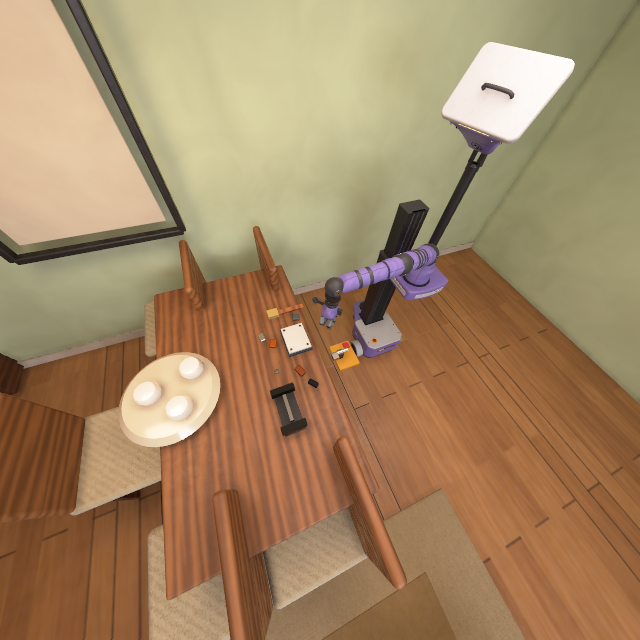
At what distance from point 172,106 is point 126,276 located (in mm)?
1142

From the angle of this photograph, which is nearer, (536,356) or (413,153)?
(413,153)

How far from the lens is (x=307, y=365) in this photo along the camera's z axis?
134.6 cm

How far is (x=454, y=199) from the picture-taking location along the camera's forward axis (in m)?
1.230

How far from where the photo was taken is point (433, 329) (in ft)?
8.026

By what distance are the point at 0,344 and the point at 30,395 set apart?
17.04 inches

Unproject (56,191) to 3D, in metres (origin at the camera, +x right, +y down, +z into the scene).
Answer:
(-1.265, -0.617, 1.179)

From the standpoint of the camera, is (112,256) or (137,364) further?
(137,364)

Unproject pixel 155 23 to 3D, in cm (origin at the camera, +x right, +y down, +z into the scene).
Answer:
(-64.9, -117.0, 96.9)

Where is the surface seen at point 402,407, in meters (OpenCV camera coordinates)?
(0.672, 0.713, 2.001)

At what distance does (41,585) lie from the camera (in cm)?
135.9

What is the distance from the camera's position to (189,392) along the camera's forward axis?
1.180 m

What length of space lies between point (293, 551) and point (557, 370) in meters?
2.636

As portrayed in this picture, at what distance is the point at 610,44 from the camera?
5.669ft

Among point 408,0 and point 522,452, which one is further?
point 522,452

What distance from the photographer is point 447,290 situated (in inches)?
108.33

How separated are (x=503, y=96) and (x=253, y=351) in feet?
4.856

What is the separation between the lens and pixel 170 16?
0.970 meters

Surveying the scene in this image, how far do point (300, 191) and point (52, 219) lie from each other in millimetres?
1383

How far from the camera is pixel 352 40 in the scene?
48.18 inches

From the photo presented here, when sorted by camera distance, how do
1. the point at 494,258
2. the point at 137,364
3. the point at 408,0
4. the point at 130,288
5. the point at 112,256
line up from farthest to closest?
the point at 494,258, the point at 137,364, the point at 130,288, the point at 112,256, the point at 408,0

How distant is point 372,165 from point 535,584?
2.862 m

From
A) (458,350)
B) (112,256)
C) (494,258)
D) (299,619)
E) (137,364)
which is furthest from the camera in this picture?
(494,258)
